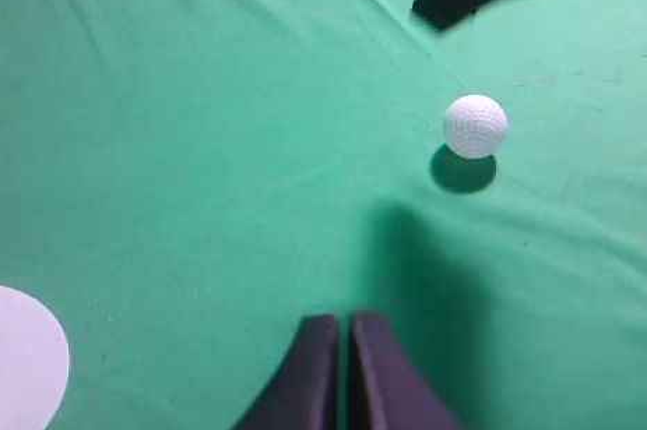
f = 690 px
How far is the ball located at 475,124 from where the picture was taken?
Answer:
416 millimetres.
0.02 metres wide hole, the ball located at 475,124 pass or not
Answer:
No.
